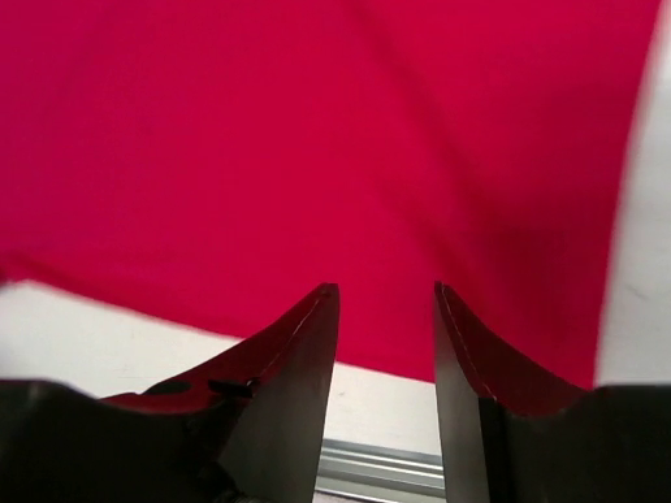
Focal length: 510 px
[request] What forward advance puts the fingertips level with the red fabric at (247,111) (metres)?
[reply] 0.132 m
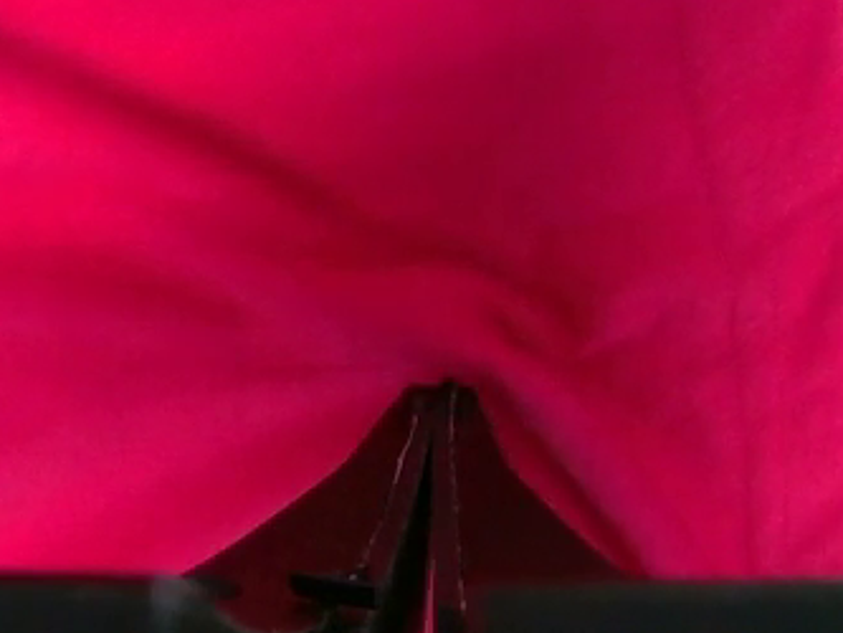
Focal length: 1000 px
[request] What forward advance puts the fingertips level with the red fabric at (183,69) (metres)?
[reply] 0.021 m
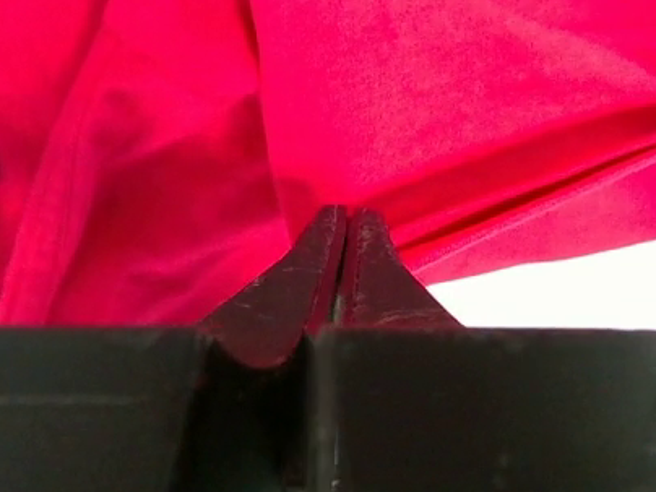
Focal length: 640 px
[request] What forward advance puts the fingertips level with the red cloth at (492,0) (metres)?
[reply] 0.083 m
